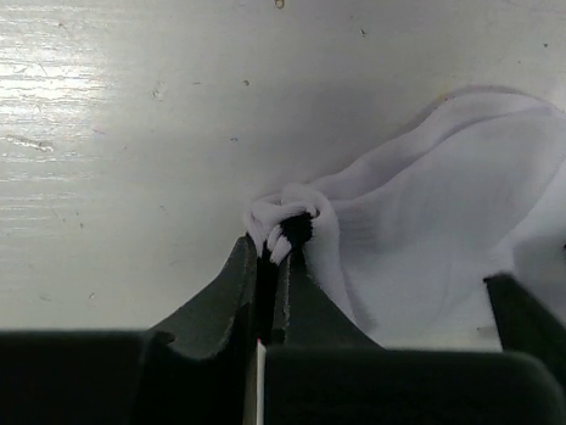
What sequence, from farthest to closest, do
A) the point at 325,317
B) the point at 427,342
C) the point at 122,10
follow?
the point at 427,342, the point at 122,10, the point at 325,317

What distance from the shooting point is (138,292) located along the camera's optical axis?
165mm

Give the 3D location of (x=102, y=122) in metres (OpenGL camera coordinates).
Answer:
(-0.050, 0.025, -0.131)

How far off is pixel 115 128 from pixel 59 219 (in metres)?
0.035

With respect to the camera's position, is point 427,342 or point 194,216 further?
point 427,342

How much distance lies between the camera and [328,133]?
0.474 ft

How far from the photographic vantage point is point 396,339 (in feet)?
0.655

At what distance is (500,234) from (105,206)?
139mm

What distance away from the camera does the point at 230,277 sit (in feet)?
0.362

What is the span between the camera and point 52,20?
0.115m

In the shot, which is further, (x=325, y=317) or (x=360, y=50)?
(x=360, y=50)

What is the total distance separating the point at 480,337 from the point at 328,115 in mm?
133

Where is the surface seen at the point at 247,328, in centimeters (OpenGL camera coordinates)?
(-0.6, -2.0, -8.5)

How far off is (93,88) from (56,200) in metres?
0.037

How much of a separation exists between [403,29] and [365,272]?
0.277 ft

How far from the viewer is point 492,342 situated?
0.215 meters

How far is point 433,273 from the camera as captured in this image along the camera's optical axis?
0.179 meters

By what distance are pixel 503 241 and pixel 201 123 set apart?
120 mm

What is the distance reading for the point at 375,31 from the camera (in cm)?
13.0

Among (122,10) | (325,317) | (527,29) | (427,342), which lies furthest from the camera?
(427,342)

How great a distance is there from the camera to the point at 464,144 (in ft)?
0.495

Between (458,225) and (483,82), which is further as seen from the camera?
(458,225)

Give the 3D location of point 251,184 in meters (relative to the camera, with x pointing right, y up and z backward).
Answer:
(-0.010, 0.009, -0.150)
